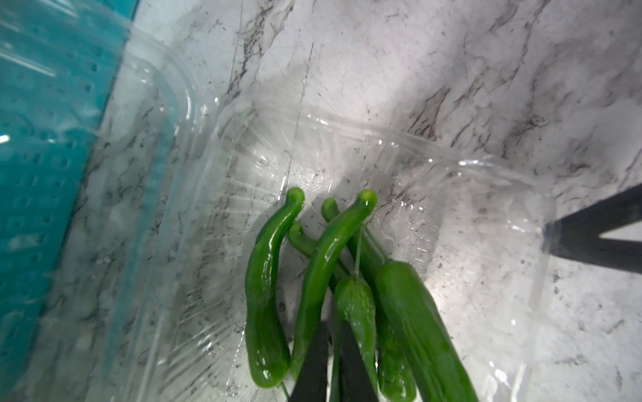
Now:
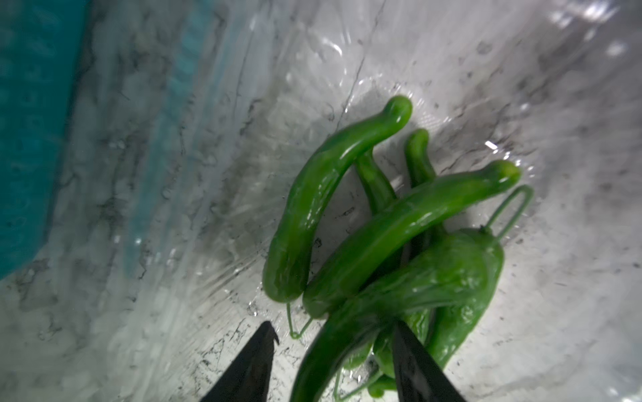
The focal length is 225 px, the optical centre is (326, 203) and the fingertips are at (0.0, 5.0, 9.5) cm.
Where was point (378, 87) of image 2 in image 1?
[305, 177]
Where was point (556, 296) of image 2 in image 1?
[486, 304]
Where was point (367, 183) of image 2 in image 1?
[300, 249]
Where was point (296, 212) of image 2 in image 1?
[253, 296]
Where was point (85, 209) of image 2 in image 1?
[69, 328]
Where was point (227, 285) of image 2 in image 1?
[204, 370]
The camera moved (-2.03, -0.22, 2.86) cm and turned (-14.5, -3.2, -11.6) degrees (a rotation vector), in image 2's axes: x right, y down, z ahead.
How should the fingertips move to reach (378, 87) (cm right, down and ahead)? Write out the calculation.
Match in image 1: (305, 177)
Lens distortion: small
Without the rotation = (305, 177) rotated by (14.5, 3.2, 11.6) degrees = (329, 114)
Disparity in x = 329 - 378 = -49 px
Pixels from centre = 329 - 326 = 3 px
Depth = (focal length * move right - pixels from centre * move ahead) / disparity = (225 * (-2.03) - 3 * 2.86) / (-49) = (-456.75 - 8.58) / (-49) = -465.33 / (-49) = 9.5 cm
Right of the camera: about 2.2 cm
Down from the camera: about -4.6 cm
Offset = (right, down, depth) - fingertips = (2.2, -4.6, 9.5) - (0.0, 5.0, 9.5) = (2.2, -9.6, 0.0) cm
If I closed now, would that point be between the fingertips? no
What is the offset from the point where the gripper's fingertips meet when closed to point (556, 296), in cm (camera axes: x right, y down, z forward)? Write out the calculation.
Match in image 1: (486, 304)
Lens distortion: small
Without the rotation = (486, 304) rotated by (14.5, 3.2, 11.6) degrees = (472, 273)
Disparity in x = 472 - 556 = -84 px
Pixels from centre = 472 - 326 = 146 px
Depth = (focal length * move right - pixels from centre * move ahead) / disparity = (225 * (-2.03) - 146 * 2.86) / (-84) = (-456.75 - 417.56) / (-84) = -874.31 / (-84) = 10.4 cm
Right of the camera: about 10.7 cm
Down from the camera: about 4.0 cm
Offset = (right, down, depth) - fingertips = (10.7, 4.0, 10.4) - (0.0, 5.0, 9.5) = (10.7, -1.0, 0.9) cm
If I closed now, would that point be between the fingertips? no
